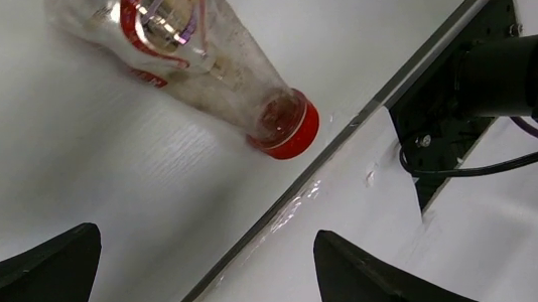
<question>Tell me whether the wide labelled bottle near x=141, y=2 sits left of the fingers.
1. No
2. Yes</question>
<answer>2</answer>
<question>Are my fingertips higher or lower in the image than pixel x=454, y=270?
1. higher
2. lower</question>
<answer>1</answer>
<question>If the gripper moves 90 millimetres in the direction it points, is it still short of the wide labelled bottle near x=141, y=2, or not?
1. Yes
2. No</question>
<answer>2</answer>
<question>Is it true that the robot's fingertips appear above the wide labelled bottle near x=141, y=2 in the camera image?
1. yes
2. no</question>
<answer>2</answer>
